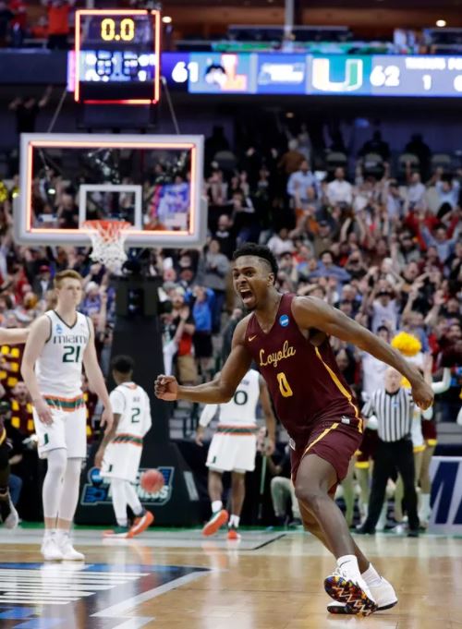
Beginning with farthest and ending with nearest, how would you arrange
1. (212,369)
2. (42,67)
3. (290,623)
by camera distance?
(42,67) → (212,369) → (290,623)

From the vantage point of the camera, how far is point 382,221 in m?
22.7

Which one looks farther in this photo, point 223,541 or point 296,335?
point 223,541

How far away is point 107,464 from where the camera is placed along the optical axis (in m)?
13.9

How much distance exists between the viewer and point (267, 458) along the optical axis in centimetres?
1542

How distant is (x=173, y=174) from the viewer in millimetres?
15180

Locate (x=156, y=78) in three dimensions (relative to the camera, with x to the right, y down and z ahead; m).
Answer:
(-0.95, -3.01, 15.25)

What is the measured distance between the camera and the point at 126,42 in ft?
50.8

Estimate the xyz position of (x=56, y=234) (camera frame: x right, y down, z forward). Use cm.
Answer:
(-216, -100, 1488)

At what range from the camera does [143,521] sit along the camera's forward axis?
43.9 feet

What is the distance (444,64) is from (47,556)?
17.9m

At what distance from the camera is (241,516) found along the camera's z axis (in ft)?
52.0

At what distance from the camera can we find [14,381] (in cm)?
1608

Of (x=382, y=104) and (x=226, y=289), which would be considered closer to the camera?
(x=226, y=289)

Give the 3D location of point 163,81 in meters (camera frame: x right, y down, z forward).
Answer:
(-0.99, -3.38, 17.41)

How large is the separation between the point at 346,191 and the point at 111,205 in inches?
373

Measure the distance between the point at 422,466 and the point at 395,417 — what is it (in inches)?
64.9

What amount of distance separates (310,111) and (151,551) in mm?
19565

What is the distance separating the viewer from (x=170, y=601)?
7.14 m

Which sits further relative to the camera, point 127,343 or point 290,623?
point 127,343

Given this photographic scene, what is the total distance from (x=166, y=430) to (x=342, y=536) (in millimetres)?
8995

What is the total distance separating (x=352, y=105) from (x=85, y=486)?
16030 mm

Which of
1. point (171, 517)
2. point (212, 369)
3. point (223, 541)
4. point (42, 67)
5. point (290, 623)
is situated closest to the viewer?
point (290, 623)
